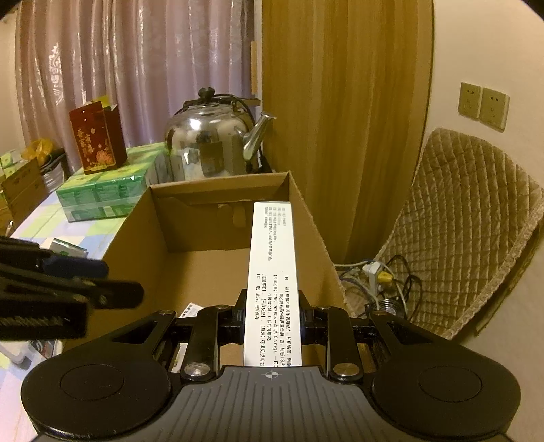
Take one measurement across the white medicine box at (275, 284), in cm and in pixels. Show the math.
Actual size ≈ 2.2 cm
Edges: (247, 284), (298, 284)
Size in pixels = 298 - 247 = 51 px
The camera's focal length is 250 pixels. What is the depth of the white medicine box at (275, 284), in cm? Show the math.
Distance = focal length × actual size / size in pixels = 250 × 2.2 / 51 = 10.8 cm
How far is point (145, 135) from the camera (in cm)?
135.7
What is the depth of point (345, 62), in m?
0.533
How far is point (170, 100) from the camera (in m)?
1.286
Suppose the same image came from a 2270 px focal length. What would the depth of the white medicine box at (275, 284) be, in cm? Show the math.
Distance = focal length × actual size / size in pixels = 2270 × 2.2 / 51 = 97.9 cm
